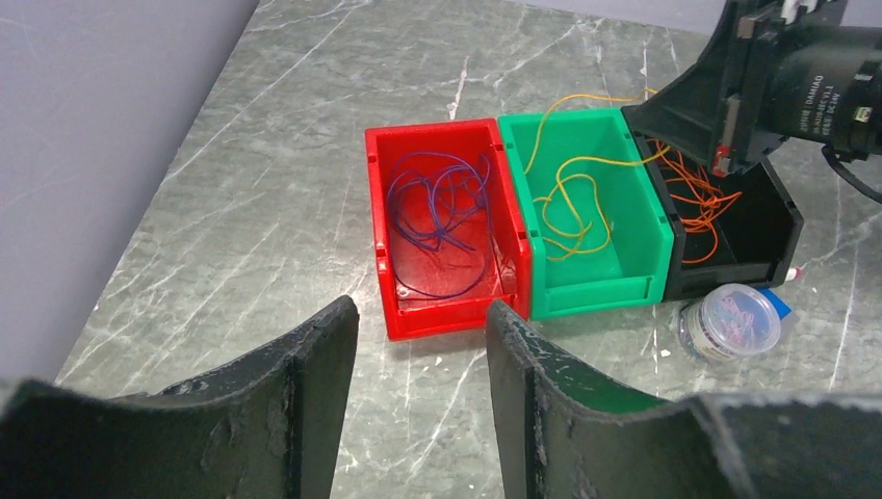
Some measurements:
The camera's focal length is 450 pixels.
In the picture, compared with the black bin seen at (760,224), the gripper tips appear lower.
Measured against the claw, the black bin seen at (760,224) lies right.
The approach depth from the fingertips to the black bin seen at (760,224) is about 0.204 m.
